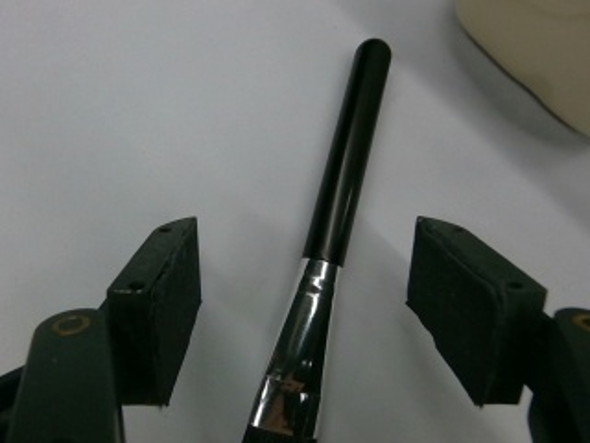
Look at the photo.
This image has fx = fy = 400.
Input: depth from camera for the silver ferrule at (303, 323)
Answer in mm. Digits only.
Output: 107
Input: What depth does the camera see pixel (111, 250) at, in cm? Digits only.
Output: 11.6
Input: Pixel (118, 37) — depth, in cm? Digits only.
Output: 13.2
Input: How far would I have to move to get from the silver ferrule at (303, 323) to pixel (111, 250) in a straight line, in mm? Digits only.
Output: 60
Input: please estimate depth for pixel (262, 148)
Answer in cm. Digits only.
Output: 12.6
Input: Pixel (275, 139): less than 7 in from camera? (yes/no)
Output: yes
